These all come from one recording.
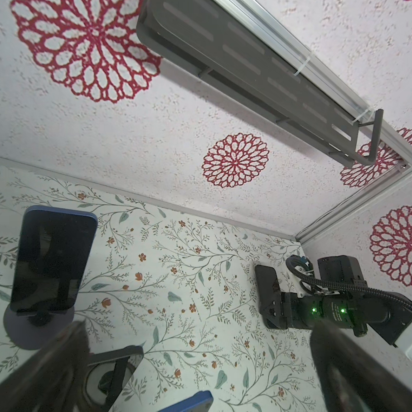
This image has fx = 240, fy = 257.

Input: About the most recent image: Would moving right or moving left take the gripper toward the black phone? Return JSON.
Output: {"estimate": "left"}
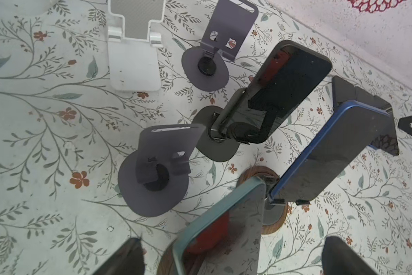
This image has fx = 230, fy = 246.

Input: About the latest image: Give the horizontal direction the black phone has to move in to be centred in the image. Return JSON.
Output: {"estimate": "left"}
